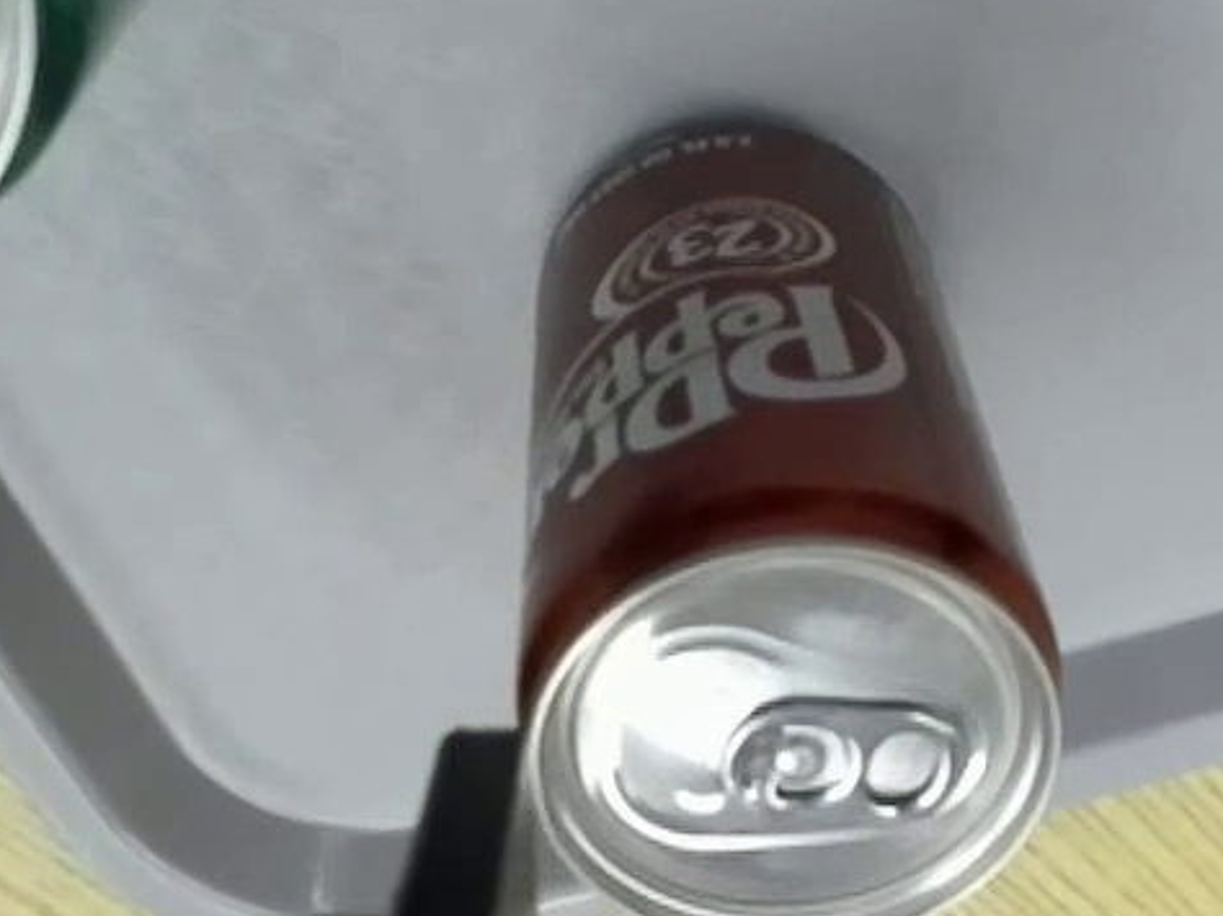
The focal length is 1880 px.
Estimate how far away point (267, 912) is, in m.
0.326
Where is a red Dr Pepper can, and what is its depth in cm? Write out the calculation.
Location: (788, 646)
Edges: (530, 532), (1017, 532)
Apparent span = 1017 - 530 = 487 px
True span: about 5.1 cm
Distance from the camera = focal length * true span / apparent span = 1880 * 5.1 / 487 = 19.7 cm
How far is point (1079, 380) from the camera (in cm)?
28.7
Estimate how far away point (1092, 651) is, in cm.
31.6
